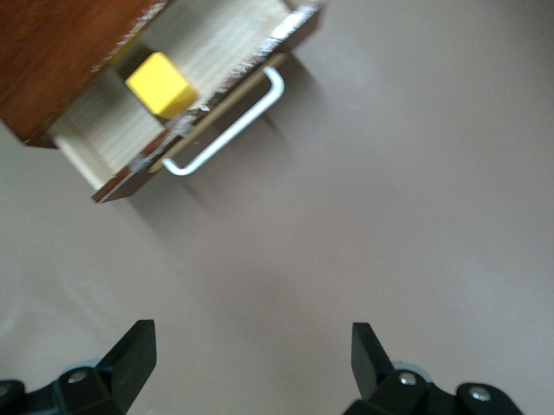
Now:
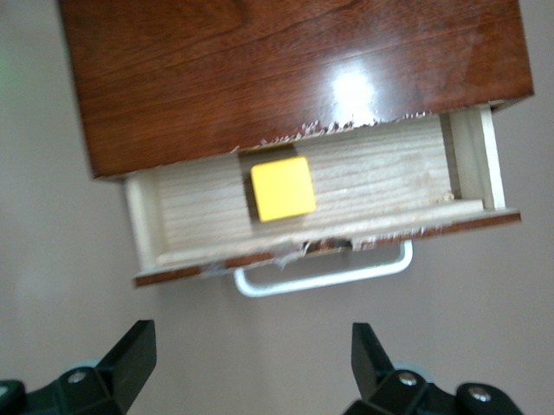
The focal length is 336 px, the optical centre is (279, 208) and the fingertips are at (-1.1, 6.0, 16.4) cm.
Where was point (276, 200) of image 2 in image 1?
[156, 93]
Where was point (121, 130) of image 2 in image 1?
[19, 101]
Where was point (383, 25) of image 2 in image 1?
out of view
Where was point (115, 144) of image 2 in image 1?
[21, 113]
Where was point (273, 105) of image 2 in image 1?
[100, 22]
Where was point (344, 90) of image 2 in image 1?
out of view
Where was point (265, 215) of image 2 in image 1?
[155, 108]
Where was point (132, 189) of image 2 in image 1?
[60, 143]
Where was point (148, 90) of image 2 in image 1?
[17, 64]
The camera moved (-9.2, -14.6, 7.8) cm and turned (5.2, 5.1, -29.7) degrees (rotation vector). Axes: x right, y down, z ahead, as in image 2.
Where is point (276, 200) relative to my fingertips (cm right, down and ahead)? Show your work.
Same point in image 1: (156, 93)
Lens distortion: small
Without the rotation = (156, 93) rotated by (-5.2, -5.1, 29.7) degrees = (193, 70)
Disparity in y = 70 − 200 = -130 px
Pixels from centre = 70 − 208 = -138 px
Depth = (focal length × move down − pixels from centre × move ahead) / disparity = (336 × (-14.6) − (-138) × 7.8) / (-130) = (-4905.6 − (-1076.4)) / (-130) = -3829.2 / (-130) = 29.5 cm
Right of the camera = (x − centre x) × depth / focal length = (276 − 279) × 29.5 / 336 = -0.3 cm
Down from the camera = (y − centre y) × depth / focal length = (200 − 208) × 29.5 / 336 = -0.7 cm
From the fingertips = (right, down, depth) − fingertips = (-0.3, -0.7, 29.5) − (-1.1, 6.0, 16.4) = (0.8, -6.7, 13.1) cm
Is that point where the fingertips would close? no
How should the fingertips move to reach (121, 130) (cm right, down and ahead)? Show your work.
Same point in image 1: (19, 101)
Lens distortion: small
Without the rotation = (19, 101) rotated by (-5.2, -5.1, 29.7) degrees = (66, 3)
Disparity in y = 3 − 130 = -127 px
Pixels from centre = 3 − 208 = -205 px
Depth = (focal length × move down − pixels from centre × move ahead) / disparity = (336 × (-14.6) − (-205) × 7.8) / (-127) = (-4905.6 − (-1599)) / (-127) = -3306.6 / (-127) = 26.0 cm
Right of the camera ≈ -12.4 cm
Down from the camera ≈ -6.2 cm
From the fingertips = (right, down, depth) − fingertips = (-12.4, -6.2, 26.0) − (-1.1, 6.0, 16.4) = (-11.3, -12.2, 9.6) cm
Is that point where the fingertips would close? no
